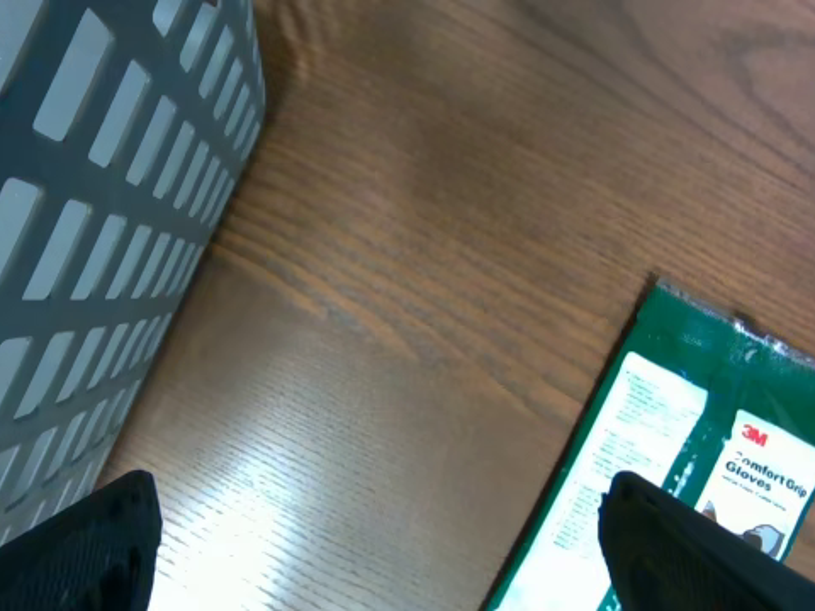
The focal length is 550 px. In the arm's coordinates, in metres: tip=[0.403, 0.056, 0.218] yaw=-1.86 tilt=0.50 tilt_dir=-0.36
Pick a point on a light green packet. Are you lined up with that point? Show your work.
Light green packet: at (720, 414)
Spot straight below the gripper: (361, 380)
Gap right in the picture ≈ 0.205 m
Gap up in the picture ≈ -0.016 m
Picture right, in the arm's axes = (cos(yaw), sin(yaw)) = (cos(-1.86), sin(-1.86)) = (-0.285, -0.958)
Picture up, in the arm's axes = (-sin(yaw), cos(yaw)) = (0.958, -0.285)
Move = gap right × picture right + gap up × picture up = 0.205 × (-0.285, -0.958) + (-0.016) × (0.958, -0.285) = (-0.074, -0.192) m
Goal = tip + move = (0.403, 0.056) + (-0.074, -0.192) = (0.329, -0.136) m
Length of the move = √((-0.074)² + (-0.192)²) = 0.206 m
Lined up (within 0.02 m)? 0.206 ≥ 0.02, so no
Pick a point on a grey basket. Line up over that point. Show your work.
Grey basket: at (48, 119)
Spot straight below the gripper: (361, 380)
Gap right in the picture ≈ -0.066 m
Gap up in the picture ≈ 0.071 m
Picture right, in the arm's axes = (cos(yaw), sin(yaw)) = (cos(-1.86), sin(-1.86)) = (-0.285, -0.958)
Picture up, in the arm's axes = (-sin(yaw), cos(yaw)) = (0.958, -0.285)
Move = gap right × picture right + gap up × picture up = -0.066 × (-0.285, -0.958) + 0.071 × (0.958, -0.285) = (0.087, 0.043) m
Goal = tip + move = (0.403, 0.056) + (0.087, 0.043) = (0.490, 0.099) m
Length of the move = √(0.087² + 0.043²) = 0.097 m
Lined up to begin with (within 0.02 m)? 0.097 ≥ 0.02, so no
